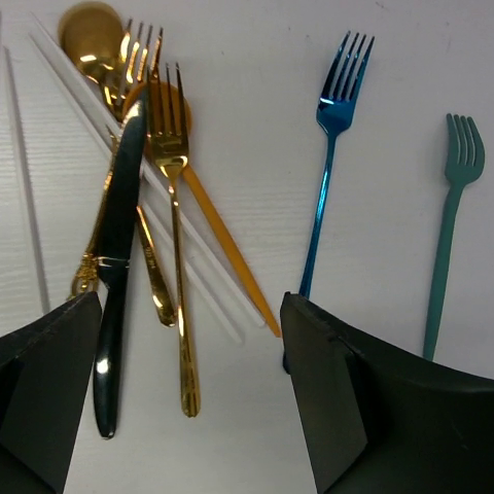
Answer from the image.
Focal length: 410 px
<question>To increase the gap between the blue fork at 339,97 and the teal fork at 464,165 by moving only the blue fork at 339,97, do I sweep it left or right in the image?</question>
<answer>Left.</answer>
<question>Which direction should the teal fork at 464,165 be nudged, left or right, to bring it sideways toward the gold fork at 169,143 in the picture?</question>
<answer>Left.</answer>
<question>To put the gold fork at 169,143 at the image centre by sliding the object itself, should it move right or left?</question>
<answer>Right.</answer>
